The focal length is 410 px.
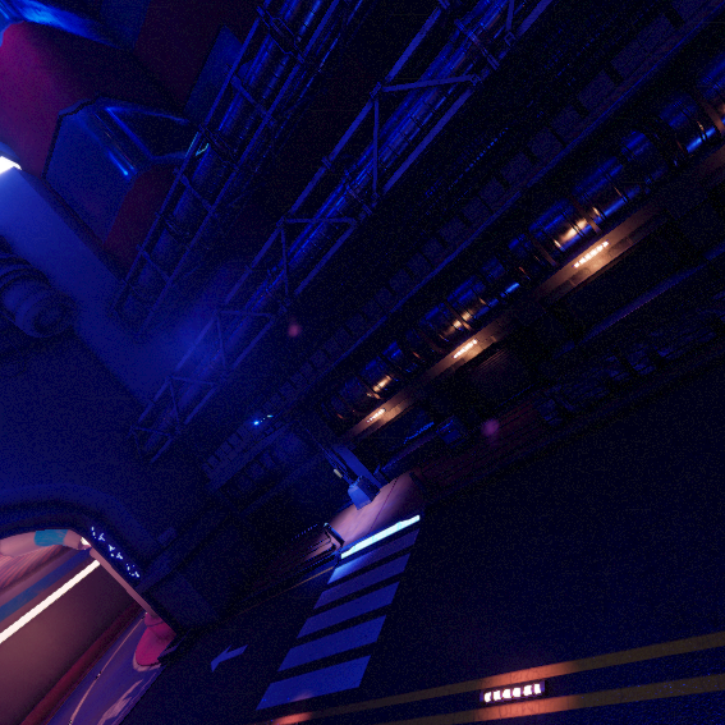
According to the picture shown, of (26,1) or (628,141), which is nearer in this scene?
(628,141)

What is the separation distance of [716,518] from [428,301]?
10.1 m

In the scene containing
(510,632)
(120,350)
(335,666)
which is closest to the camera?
(510,632)

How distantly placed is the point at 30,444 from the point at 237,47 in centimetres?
2590

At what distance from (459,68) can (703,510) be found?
11461 mm

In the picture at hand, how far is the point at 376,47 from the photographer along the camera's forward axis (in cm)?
3306

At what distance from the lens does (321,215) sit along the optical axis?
1494 cm

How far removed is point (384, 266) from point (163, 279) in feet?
47.3

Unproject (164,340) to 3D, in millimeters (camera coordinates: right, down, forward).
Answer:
(-12117, -1305, 25659)

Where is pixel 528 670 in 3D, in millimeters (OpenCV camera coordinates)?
(2601, 4816, 6175)

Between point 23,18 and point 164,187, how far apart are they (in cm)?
1236

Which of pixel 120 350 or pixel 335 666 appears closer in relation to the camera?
pixel 335 666

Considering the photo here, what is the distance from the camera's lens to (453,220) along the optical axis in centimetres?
1362

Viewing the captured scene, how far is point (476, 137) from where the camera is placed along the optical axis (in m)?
12.6

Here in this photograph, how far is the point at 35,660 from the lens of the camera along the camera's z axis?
40309mm

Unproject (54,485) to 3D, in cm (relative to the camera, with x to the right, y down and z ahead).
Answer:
(-1485, 595, 2024)

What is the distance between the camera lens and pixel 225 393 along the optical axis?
20.8 m

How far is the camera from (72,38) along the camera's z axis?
25617mm

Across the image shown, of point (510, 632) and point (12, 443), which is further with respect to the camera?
point (12, 443)

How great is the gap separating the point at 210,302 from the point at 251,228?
20.2ft

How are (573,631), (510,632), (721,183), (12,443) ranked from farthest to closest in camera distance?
(12,443), (721,183), (510,632), (573,631)

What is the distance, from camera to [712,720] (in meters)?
4.13

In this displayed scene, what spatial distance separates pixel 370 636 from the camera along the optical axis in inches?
399
